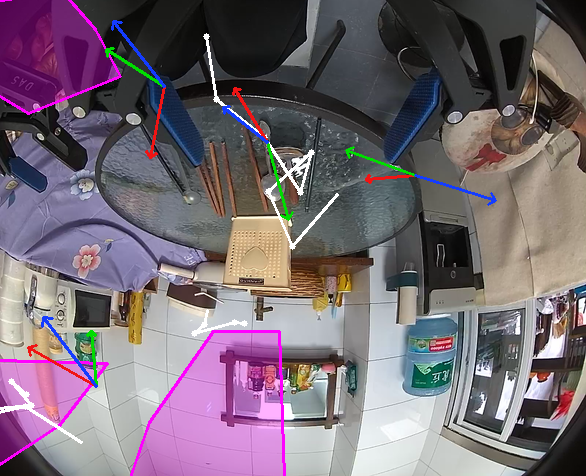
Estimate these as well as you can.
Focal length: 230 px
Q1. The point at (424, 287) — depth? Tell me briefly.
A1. Somewhere near 32.1 in.

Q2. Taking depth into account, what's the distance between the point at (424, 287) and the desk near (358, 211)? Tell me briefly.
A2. ~24.3 in

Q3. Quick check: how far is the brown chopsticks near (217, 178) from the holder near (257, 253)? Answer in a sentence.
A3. My estimate is 7.3 in.

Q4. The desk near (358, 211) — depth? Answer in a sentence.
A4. It's roughly 18.0 in from the lens.

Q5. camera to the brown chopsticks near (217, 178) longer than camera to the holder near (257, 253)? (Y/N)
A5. N

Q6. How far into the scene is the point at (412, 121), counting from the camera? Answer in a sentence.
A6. It's roughly 3.0 in from the lens.

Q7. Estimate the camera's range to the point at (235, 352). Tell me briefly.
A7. Close to 49.3 in.

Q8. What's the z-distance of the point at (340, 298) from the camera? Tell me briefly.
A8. Approximately 53.3 in.

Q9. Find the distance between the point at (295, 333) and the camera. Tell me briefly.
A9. 52.2 in from the camera.

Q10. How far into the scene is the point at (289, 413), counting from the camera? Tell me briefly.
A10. Roughly 44.7 in.

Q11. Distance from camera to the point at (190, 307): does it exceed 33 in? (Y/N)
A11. Y

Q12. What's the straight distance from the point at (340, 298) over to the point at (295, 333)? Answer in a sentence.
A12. They're about 14.3 in apart.

